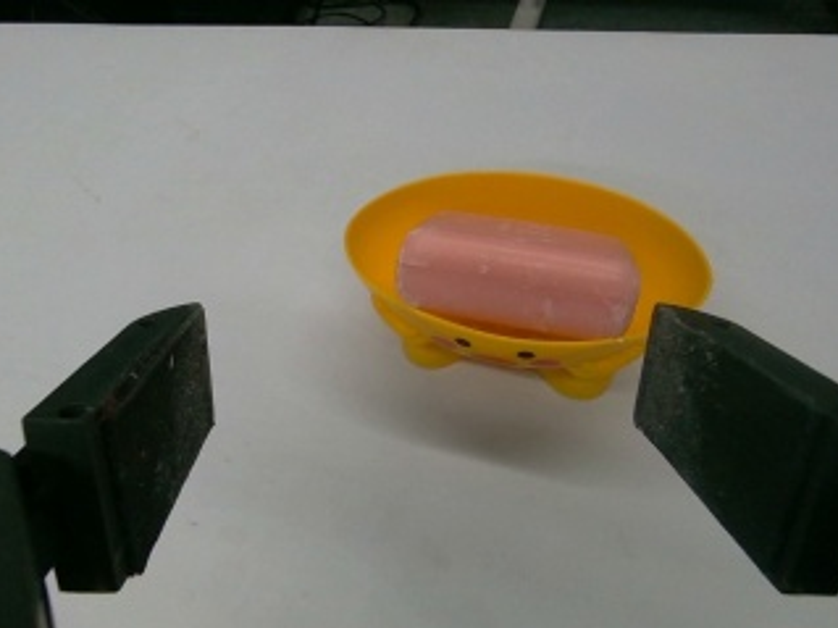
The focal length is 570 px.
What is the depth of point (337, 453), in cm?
23.0
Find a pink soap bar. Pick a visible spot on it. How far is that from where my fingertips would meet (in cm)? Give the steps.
Where the fingertips would meet: pixel (422, 348), depth ≈ 11.2 cm
Pink soap bar: pixel (516, 277), depth ≈ 17.9 cm
Ahead = object depth - fingertip depth = 17.9 - 11.2 = 6.7 cm
Right of the fingertips ≈ 3.5 cm
Down from the fingertips ≈ -1.8 cm
Distance = √(ahead² + right² + down²) = √(6.7² + 3.5² + (-1.8)²) = 7.8 cm
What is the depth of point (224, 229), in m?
0.310
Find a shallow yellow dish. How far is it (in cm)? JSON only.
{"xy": [550, 201], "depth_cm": 22.2}
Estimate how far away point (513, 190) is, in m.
0.225
